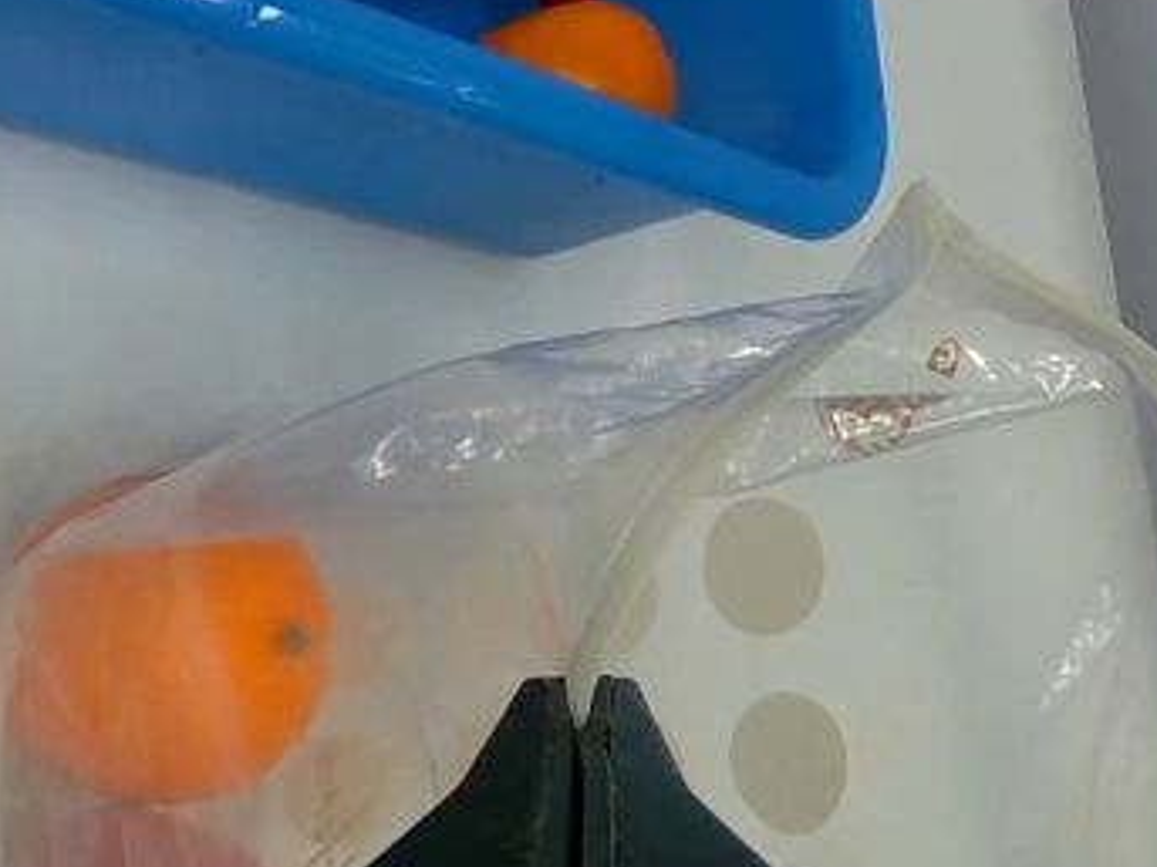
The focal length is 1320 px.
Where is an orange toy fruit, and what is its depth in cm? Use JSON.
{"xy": [602, 45], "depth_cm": 38.0}
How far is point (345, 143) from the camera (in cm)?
34.2
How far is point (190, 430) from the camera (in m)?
0.363
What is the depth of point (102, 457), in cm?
34.6
